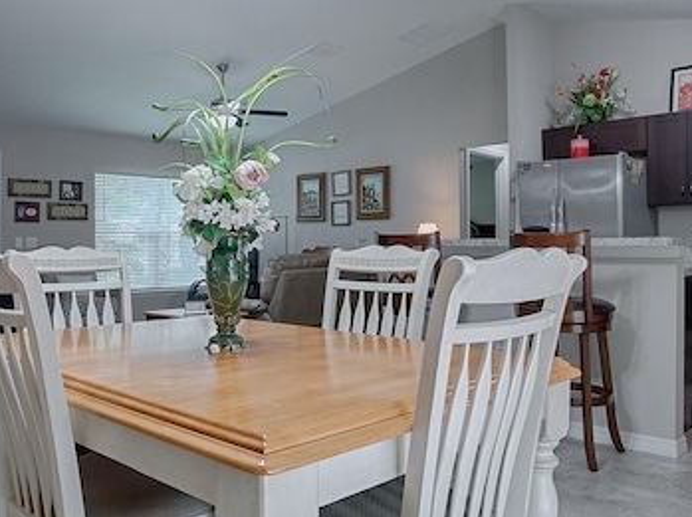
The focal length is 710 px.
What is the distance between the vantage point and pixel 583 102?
6104mm

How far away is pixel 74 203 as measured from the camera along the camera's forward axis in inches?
304

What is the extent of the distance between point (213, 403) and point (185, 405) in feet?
0.16

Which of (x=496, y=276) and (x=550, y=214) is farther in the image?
(x=550, y=214)

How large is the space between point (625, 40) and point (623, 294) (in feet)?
11.4

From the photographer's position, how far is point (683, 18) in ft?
19.2

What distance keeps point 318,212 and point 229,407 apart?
24.1 feet

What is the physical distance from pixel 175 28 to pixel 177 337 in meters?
4.42

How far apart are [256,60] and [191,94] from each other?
3.00ft

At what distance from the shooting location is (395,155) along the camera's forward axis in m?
7.79

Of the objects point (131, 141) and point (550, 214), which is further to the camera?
point (131, 141)

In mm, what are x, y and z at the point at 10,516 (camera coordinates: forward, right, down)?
(1468, -724, 556)

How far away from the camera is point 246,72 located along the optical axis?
689cm

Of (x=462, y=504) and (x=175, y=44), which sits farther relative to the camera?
(x=175, y=44)

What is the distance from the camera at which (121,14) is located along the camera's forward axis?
5436mm

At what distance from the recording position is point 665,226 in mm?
5974

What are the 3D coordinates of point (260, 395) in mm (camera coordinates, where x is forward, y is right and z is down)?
(1272, -156, 249)

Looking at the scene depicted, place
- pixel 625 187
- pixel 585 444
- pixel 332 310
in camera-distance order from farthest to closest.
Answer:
pixel 625 187, pixel 585 444, pixel 332 310

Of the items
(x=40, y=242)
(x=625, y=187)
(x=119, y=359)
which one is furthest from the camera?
(x=40, y=242)

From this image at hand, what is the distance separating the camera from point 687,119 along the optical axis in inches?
219

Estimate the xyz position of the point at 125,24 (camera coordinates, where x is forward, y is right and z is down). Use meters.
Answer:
(5.59, -1.73, -1.82)

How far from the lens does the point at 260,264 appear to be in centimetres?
889
